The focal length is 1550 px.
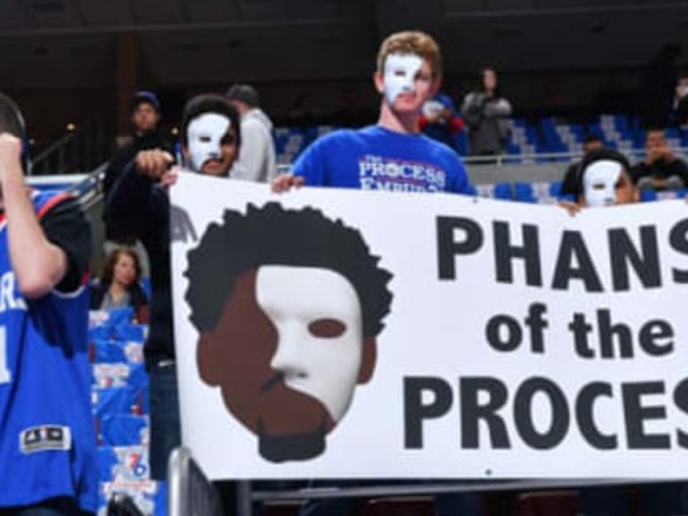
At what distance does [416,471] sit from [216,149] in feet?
4.17

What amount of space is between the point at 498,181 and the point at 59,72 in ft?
28.1

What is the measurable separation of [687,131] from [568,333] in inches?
559

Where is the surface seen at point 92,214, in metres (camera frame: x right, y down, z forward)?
(-2.34, -0.40, 14.60)

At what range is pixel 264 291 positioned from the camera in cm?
389

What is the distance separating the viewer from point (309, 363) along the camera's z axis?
3.82 m

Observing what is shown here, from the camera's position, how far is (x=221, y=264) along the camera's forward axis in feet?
12.9

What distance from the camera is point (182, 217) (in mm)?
3963

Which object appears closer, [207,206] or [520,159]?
[207,206]

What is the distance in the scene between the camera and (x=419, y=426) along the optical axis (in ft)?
12.5

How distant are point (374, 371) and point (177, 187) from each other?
0.69m

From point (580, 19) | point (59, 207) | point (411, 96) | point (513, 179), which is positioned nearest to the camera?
point (59, 207)

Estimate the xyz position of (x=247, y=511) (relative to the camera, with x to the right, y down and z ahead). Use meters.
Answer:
(-0.24, 0.63, 3.84)

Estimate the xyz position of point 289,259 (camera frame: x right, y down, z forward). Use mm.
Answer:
(-137, 4, 3940)

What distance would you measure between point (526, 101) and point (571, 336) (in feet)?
61.9

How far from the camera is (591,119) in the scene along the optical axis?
19.4 m

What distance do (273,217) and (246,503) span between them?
2.38 ft

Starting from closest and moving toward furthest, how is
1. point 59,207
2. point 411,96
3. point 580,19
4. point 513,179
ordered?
point 59,207
point 411,96
point 513,179
point 580,19

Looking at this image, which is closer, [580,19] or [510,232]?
[510,232]

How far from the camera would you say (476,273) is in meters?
3.99

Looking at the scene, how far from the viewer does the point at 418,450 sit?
3.79 meters

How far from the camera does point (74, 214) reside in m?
3.69

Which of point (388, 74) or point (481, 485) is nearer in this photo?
point (481, 485)
